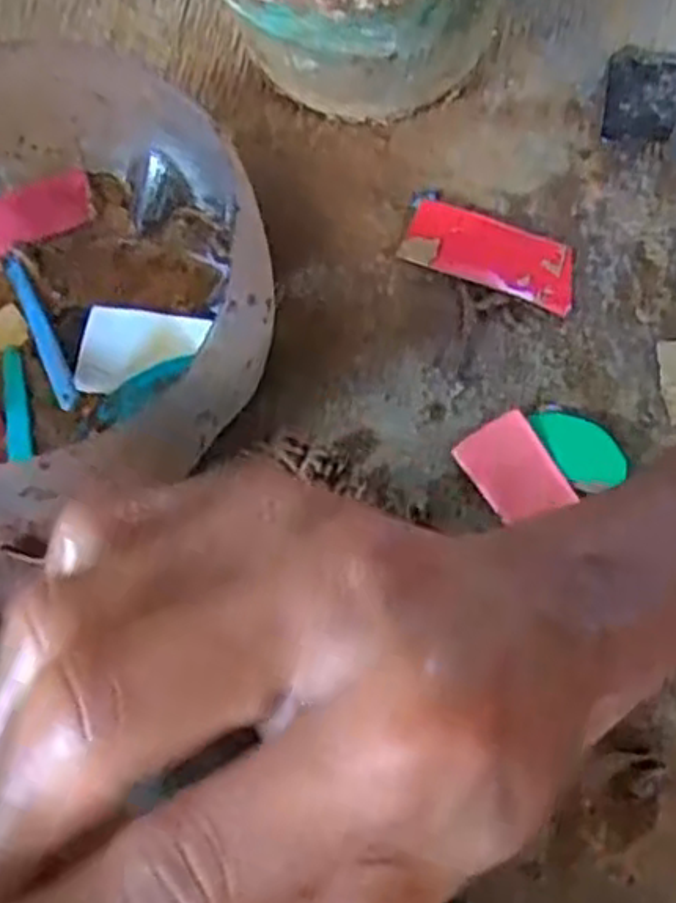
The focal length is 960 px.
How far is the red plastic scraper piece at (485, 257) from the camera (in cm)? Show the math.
Edge pixels: (406, 225), (573, 287)
Physical size ≈ 11.2 cm
Size in the image = sqrt((573 - 406)^2 + (287 - 225)^2) = 178 px
Distance = focal length * physical size / size in the image = 960 * 11.2 / 178 = 60.4 cm
